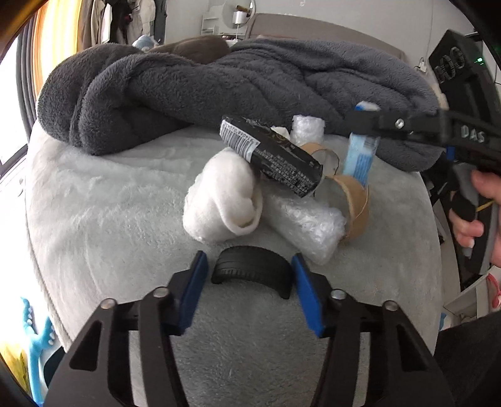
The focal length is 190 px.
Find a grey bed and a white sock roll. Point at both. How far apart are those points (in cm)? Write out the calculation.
Grey bed: pixel (103, 194), depth ≈ 14.4 cm
White sock roll: pixel (224, 197), depth ≈ 9.7 cm
Offset across the image ≈ 12.5 cm
Depth offset = 14.4 − 9.7 = 4.7 cm
Distance = √(offset across the image² + depth offset²) = √(12.5² + 4.7²) = 13.4 cm
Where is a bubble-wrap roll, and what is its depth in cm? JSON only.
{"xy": [307, 225], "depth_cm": 11.3}
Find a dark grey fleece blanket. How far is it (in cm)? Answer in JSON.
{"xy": [219, 90], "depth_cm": 22.2}
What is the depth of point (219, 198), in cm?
9.7
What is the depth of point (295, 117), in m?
0.190
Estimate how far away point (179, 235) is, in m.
0.128
